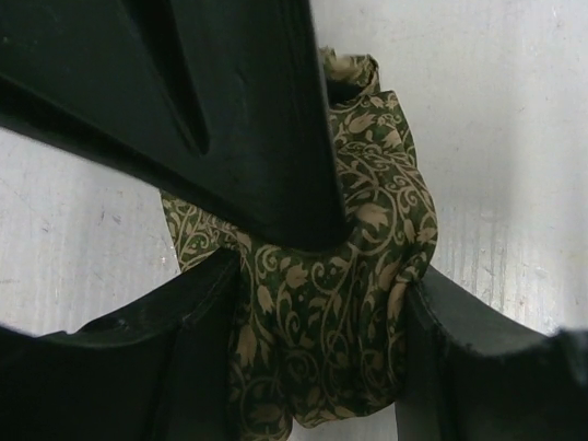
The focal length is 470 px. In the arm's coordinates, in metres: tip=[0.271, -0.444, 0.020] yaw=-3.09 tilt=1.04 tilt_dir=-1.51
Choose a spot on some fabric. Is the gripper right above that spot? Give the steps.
Fabric: at (317, 345)
Going straight down, the gripper lands at: (326, 238)
Gap right in the picture ≈ 0.000 m
Gap up in the picture ≈ -0.026 m
Picture right, in the arm's axes = (cos(yaw), sin(yaw)) = (cos(-3.09), sin(-3.09)) = (-0.999, -0.052)
Picture up, in the arm's axes = (-sin(yaw), cos(yaw)) = (0.052, -0.999)
Move = gap right * picture right + gap up * picture up = 0.000 * (-0.999, -0.052) + (-0.026) * (0.052, -0.999) = (-0.001, 0.026) m
New position = tip + move = (0.271, -0.444) + (-0.001, 0.026) = (0.270, -0.418) m
Length of the move = sqrt((-0.001)^2 + 0.026^2) = 0.026 m
Lined up (within 0.02 m)? 0.026 >= 0.02, so no
